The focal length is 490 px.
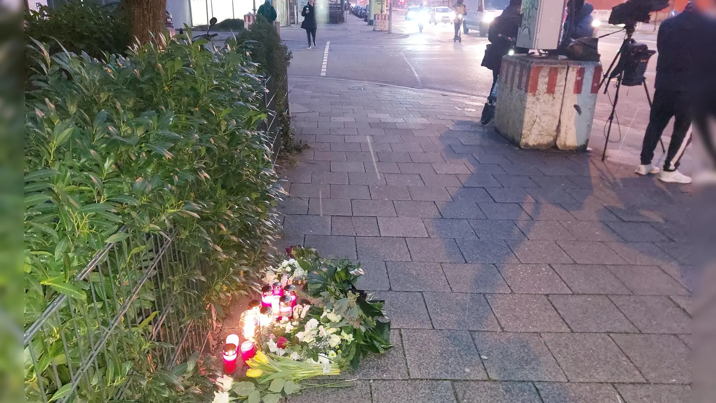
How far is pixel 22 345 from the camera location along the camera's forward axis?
23.3 inches

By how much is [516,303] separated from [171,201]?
2494 millimetres

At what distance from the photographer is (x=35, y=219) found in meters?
1.20

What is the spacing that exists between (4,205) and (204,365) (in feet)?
6.90

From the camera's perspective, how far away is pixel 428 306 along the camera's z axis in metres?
3.40

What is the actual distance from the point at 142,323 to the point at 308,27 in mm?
19950

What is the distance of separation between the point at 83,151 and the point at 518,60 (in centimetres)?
666

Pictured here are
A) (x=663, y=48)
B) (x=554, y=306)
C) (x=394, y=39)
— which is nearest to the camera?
(x=554, y=306)

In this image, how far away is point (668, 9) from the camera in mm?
5867

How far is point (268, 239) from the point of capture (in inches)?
134

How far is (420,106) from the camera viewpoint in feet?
32.6

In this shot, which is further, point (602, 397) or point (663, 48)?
point (663, 48)

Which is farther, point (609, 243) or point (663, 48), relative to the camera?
point (663, 48)

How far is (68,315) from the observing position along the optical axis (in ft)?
4.77

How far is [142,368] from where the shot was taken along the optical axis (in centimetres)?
182

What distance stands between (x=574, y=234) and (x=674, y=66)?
7.71 feet

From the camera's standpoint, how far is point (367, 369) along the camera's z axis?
9.23ft

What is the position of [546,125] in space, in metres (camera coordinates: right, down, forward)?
(2.66, -1.07, 6.91)

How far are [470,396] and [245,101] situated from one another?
2392 millimetres

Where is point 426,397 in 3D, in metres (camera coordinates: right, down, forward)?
(0.36, 1.04, 2.60)

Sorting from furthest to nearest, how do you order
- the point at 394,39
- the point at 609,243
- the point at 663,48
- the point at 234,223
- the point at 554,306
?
the point at 394,39 > the point at 663,48 > the point at 609,243 > the point at 554,306 > the point at 234,223

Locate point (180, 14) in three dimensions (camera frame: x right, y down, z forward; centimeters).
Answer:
(-611, -644, 1684)
